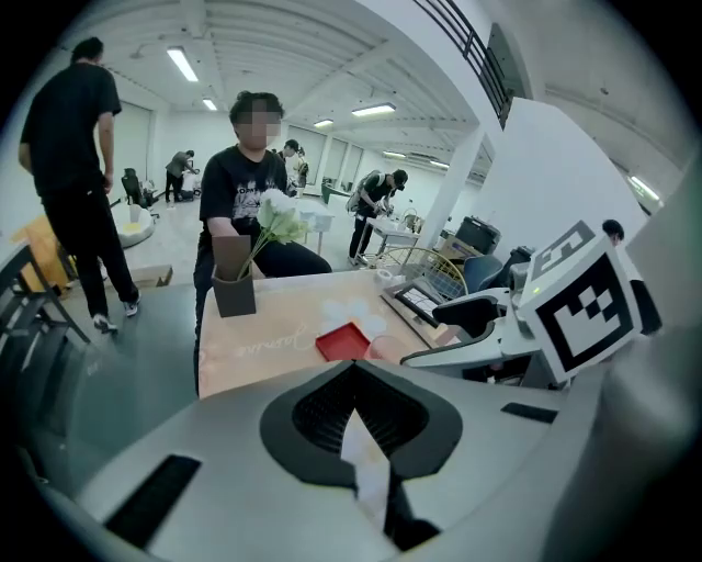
depth of the tray at (342, 341)
Answer in m.
Approximately 0.345 meters.
How far away from the viewer does the point at (441, 313) sit, in m?
0.206 meters, roughly.
Compare the depth of the point at (298, 318) and the point at (280, 287). Which is farther?
The point at (280, 287) sits farther back.
distance camera the point at (427, 197)
Answer in m.
The point at (427, 197) sits about 4.448 meters away.
The point at (493, 202) vs the point at (286, 290), which is nearer the lens?
The point at (286, 290) is in front.
camera to the point at (213, 311) distance pls
Answer in m.
I'd estimate 0.302 meters.
In three-dimensional space, how far apart are the point at (427, 197) and the tray at (342, 341), in m?
Approximately 5.389 meters.
